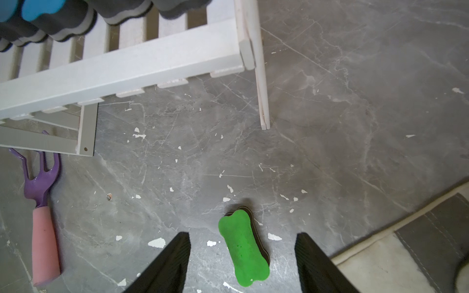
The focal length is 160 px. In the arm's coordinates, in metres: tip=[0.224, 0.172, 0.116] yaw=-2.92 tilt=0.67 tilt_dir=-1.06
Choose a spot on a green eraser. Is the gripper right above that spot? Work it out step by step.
Green eraser: at (250, 263)
Spot straight below the gripper: (259, 208)
Gap right in the image ~ -0.009 m
Gap up in the image ~ -0.049 m
Image right, in the arm's axes = (cos(yaw), sin(yaw)) = (cos(-2.92), sin(-2.92)) = (-0.976, -0.220)
Image up, in the arm's axes = (-sin(yaw), cos(yaw)) = (0.220, -0.976)
Move = gap right * image right + gap up * image up = -0.009 * (-0.976, -0.220) + (-0.049) * (0.220, -0.976) = (-0.002, 0.050) m
Goal = tip + move = (0.224, 0.172) + (-0.002, 0.050) = (0.222, 0.222) m
Length of the move = sqrt((-0.002)**2 + 0.050**2) = 0.050 m
Lined up (within 0.02 m)? 0.050 >= 0.02, so no
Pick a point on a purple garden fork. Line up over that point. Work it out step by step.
Purple garden fork: at (46, 267)
Spot straight below the gripper: (259, 208)
Gap right in the image ~ -0.299 m
Gap up in the image ~ -0.083 m
Image right, in the arm's axes = (cos(yaw), sin(yaw)) = (cos(-2.92), sin(-2.92)) = (-0.976, -0.220)
Image up, in the arm's axes = (-sin(yaw), cos(yaw)) = (0.220, -0.976)
Move = gap right * image right + gap up * image up = -0.299 * (-0.976, -0.220) + (-0.083) * (0.220, -0.976) = (0.274, 0.147) m
Goal = tip + move = (0.224, 0.172) + (0.274, 0.147) = (0.498, 0.319) m
Length of the move = sqrt(0.274**2 + 0.147**2) = 0.311 m
Lined up to begin with (within 0.02 m)? 0.311 >= 0.02, so no
